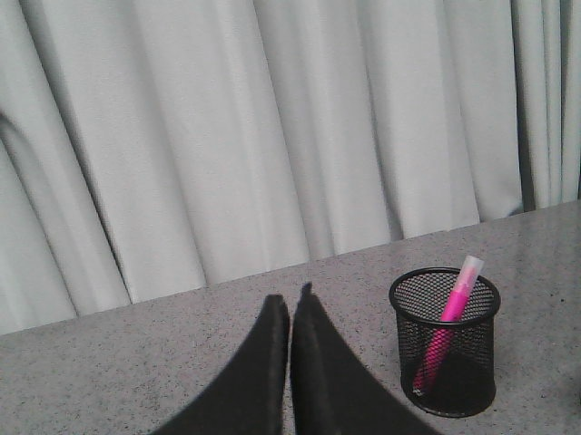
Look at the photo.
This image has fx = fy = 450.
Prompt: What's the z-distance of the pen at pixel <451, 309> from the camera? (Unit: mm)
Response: Roughly 390 mm.

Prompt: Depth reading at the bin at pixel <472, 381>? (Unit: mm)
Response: Roughly 374 mm.

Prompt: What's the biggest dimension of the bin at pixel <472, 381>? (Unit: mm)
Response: Roughly 126 mm.

